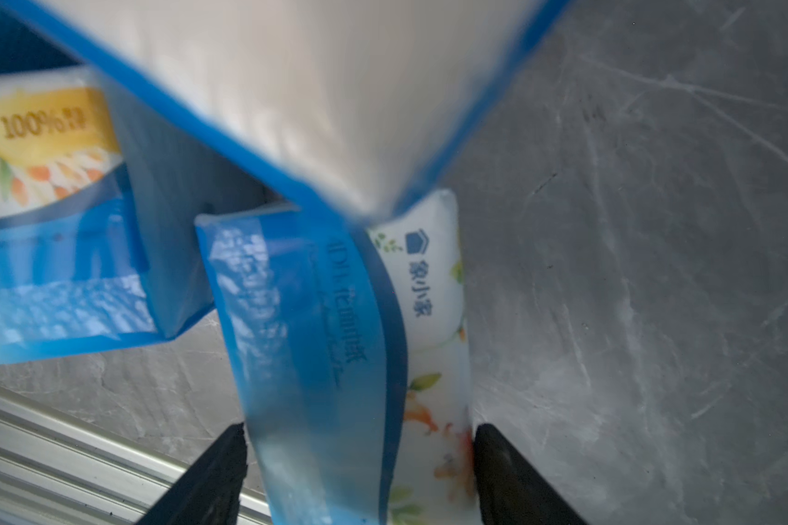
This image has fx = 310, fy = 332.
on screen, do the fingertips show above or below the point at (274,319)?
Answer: Below.
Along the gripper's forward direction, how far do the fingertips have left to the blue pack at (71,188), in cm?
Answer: About 0.9 cm.
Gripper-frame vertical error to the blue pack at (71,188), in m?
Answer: Up 0.071 m.
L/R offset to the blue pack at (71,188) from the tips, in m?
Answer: Left 0.068 m.
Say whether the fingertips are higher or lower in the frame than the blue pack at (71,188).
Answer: Lower.
